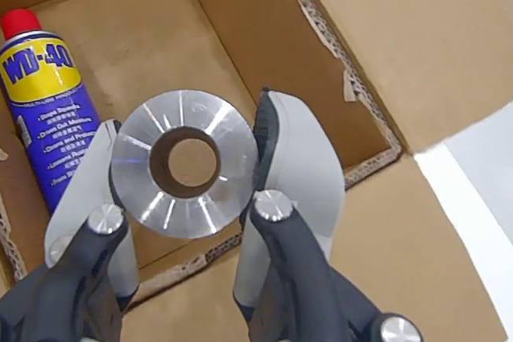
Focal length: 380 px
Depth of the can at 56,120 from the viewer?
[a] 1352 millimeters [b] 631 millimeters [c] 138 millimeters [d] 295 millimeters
d
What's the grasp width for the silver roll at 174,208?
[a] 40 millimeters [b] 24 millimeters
a
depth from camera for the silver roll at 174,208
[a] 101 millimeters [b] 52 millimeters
a
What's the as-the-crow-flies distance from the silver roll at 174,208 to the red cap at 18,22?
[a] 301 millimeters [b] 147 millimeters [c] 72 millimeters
a
